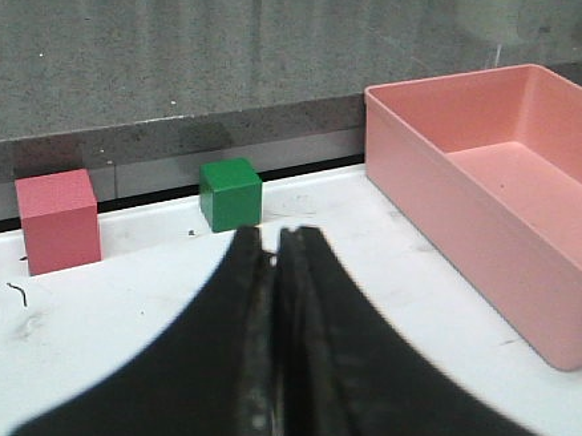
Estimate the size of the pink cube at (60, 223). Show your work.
Actual span ≈ 8.1 cm
Edge pixels: (52, 174), (67, 267)
Apparent span = √((67 − 52)² + (267 − 174)²) = 94 px
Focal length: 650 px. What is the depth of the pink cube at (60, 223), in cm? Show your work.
Depth = focal length × actual span ÷ apparent span = 650 × 8.1 ÷ 94 = 56.0 cm
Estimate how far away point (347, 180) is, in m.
0.708
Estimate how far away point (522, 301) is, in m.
0.504
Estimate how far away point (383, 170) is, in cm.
67.2
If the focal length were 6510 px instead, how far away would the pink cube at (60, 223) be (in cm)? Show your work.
Depth = focal length × actual span ÷ apparent span = 6510 × 8.1 ÷ 94 = 561.0 cm
